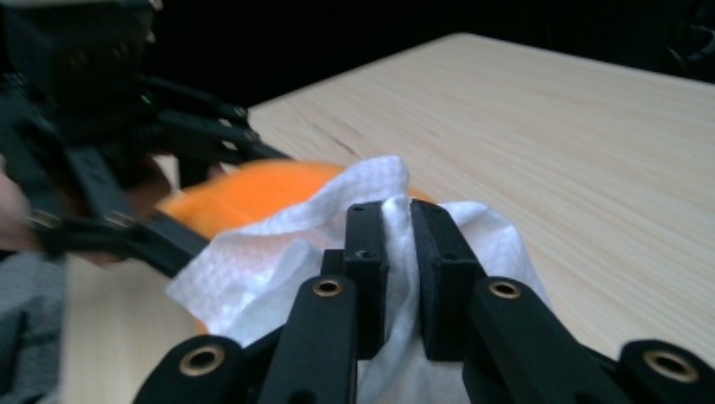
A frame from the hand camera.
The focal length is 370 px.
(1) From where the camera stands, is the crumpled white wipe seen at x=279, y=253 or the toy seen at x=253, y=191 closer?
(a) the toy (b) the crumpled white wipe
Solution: b
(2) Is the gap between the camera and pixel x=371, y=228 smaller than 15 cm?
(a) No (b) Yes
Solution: b
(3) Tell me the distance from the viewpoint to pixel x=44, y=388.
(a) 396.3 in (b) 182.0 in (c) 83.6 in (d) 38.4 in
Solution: d
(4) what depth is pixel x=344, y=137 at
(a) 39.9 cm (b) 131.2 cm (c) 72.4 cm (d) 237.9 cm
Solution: a
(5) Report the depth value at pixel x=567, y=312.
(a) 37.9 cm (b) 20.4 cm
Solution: b
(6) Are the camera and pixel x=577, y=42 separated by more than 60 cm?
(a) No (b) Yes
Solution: b
